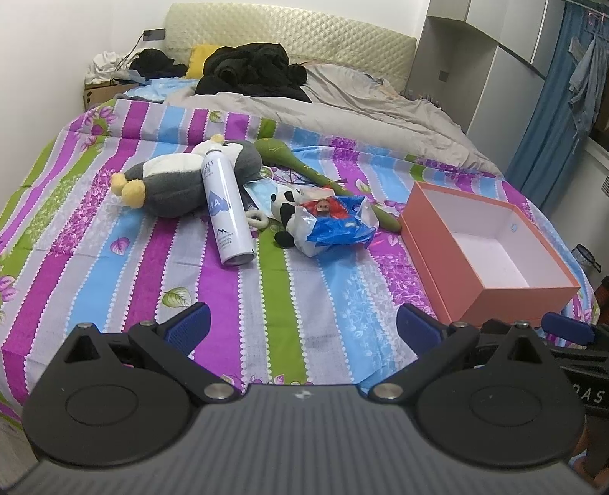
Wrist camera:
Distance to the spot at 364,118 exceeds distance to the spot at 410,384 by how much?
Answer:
I'd say 860 mm.
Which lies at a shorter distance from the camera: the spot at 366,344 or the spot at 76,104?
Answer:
the spot at 366,344
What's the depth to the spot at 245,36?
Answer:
It's 1594 mm away.
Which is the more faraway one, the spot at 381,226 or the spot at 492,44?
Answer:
That's the spot at 492,44.
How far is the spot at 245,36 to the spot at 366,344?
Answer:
Straight line: 2081 mm.
